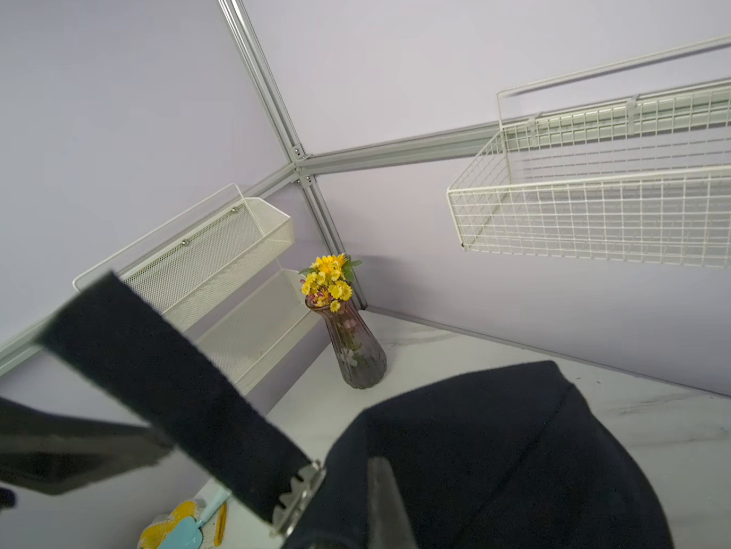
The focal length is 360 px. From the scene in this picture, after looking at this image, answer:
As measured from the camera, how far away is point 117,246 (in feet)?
1.979

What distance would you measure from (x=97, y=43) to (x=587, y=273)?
0.833m

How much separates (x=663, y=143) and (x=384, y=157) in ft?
1.318

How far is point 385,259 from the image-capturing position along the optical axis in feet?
2.781

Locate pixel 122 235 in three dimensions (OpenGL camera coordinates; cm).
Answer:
(-42.0, 6.3, -60.8)

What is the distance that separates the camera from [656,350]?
546mm

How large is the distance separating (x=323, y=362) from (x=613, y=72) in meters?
0.727

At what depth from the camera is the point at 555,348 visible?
0.670 metres

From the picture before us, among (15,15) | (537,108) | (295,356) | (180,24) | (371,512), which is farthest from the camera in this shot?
(295,356)

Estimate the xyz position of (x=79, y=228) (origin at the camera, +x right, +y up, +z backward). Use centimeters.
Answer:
(-46.0, 6.9, -56.4)

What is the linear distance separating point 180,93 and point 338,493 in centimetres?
74.9

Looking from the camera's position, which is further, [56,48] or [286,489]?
[56,48]

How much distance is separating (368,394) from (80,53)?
0.730m

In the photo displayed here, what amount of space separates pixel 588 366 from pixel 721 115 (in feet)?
1.282

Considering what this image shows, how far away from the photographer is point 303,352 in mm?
868

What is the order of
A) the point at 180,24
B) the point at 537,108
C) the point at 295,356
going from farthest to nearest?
the point at 295,356, the point at 180,24, the point at 537,108

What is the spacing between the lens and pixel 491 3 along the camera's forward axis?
423 mm

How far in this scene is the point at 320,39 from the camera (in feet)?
1.994

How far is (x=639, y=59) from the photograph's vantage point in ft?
1.203

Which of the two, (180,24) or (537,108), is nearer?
(537,108)

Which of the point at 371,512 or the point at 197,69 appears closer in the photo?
the point at 371,512

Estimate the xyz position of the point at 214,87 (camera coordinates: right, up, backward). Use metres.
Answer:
(-0.294, 0.338, -0.689)

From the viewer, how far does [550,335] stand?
660 millimetres
